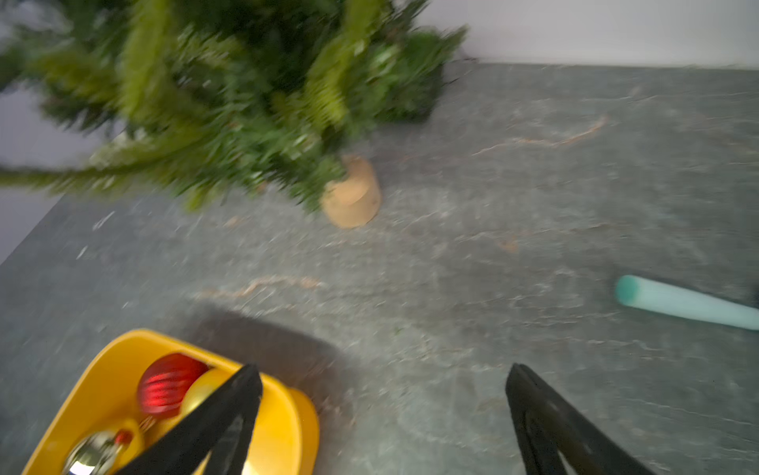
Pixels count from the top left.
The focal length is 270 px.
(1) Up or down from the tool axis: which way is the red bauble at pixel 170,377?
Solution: You'd move down.
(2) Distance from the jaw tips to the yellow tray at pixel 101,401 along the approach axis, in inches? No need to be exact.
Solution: Approx. 4 inches.
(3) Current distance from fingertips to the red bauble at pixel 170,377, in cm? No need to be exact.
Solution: It's 27 centimeters.
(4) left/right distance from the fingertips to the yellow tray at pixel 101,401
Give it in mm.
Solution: It comes to 286 millimeters to the left.
